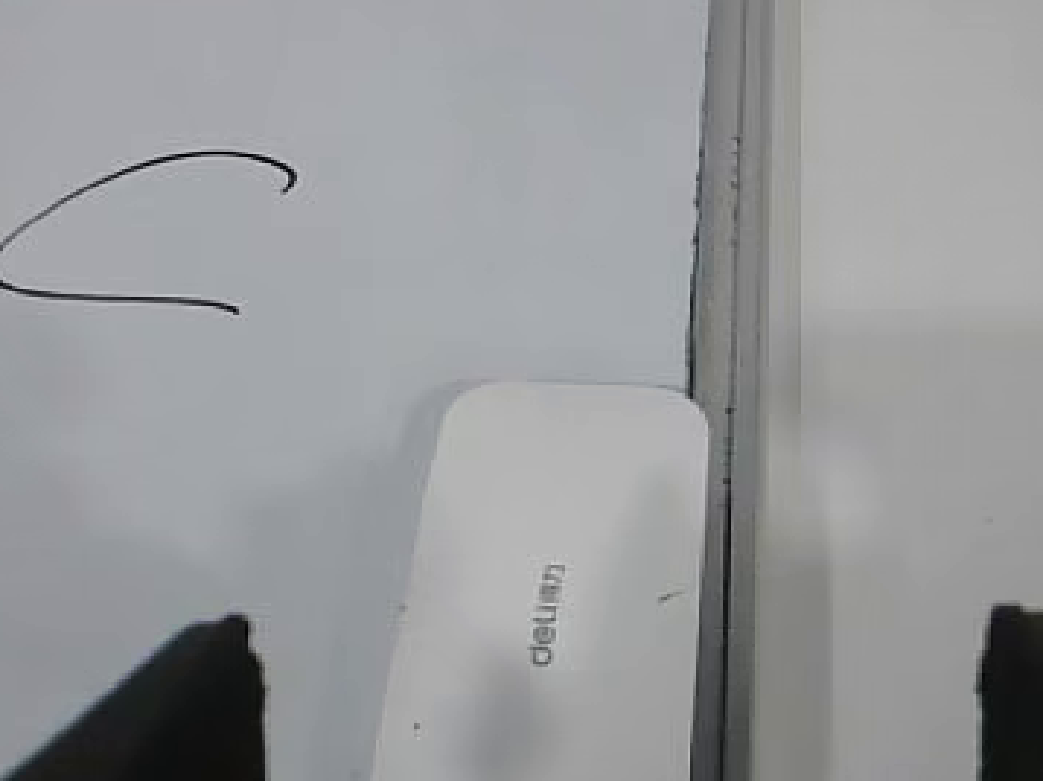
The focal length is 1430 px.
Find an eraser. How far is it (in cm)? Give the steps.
Position in the image: (540, 680)
Edges: (387, 667), (695, 697)
Size in the image = sqrt((695 - 387)^2 + (697 - 667)^2) = 309 px
True size ≈ 6.1 cm
Depth = focal length * true size / size in the image = 1430 * 6.1 / 309 = 28.2 cm
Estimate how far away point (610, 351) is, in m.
0.368
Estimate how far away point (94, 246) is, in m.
0.389
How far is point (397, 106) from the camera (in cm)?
41.9
